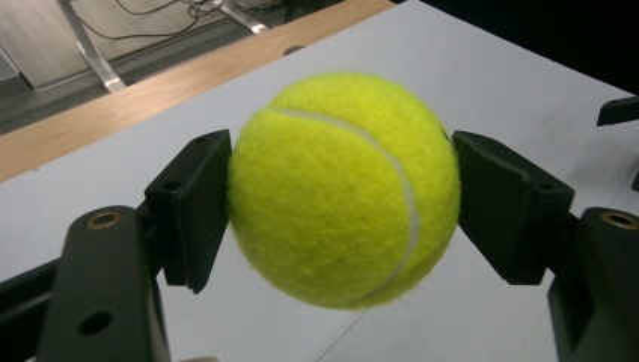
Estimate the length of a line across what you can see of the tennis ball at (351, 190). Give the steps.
Real span ≈ 6.5 cm
Edge pixels: (229, 190), (458, 190)
Span in the image = 458 - 229 = 229 px
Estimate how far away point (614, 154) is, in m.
0.354
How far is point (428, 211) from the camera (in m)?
0.083
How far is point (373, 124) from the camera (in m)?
0.081
